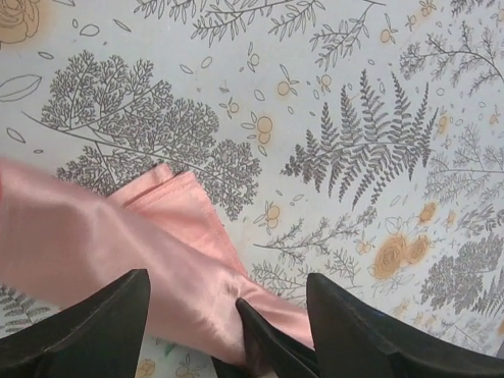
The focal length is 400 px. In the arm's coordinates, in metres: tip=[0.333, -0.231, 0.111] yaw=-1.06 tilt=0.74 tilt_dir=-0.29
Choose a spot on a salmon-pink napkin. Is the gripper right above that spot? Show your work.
Salmon-pink napkin: at (64, 240)
Going straight down, the gripper lands at: (146, 219)
Gap right in the image ≈ -0.043 m
Gap up in the image ≈ -0.001 m
Image right, in the arm's axes = (cos(yaw), sin(yaw)) = (cos(-1.06), sin(-1.06)) = (0.489, -0.872)
Image up, in the arm's axes = (-sin(yaw), cos(yaw)) = (0.872, 0.489)
Move = gap right * image right + gap up * image up = -0.043 * (0.489, -0.872) + (-0.001) * (0.872, 0.489) = (-0.022, 0.037) m
Goal = tip + move = (0.333, -0.231) + (-0.022, 0.037) = (0.311, -0.194) m
Distance to move = sqrt((-0.022)^2 + 0.037^2) = 0.043 m
Lined up (within 0.02 m)? 0.043 >= 0.02, so no
